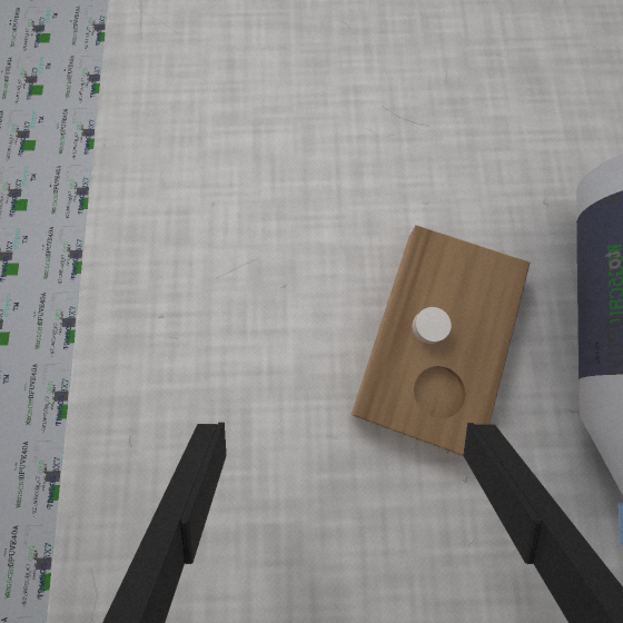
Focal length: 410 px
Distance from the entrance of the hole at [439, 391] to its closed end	4 mm
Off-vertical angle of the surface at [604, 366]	12°
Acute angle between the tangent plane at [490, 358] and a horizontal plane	0°
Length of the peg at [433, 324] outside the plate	6 mm
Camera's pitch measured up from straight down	13°
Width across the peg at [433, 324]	14 mm
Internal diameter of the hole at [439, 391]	20 mm
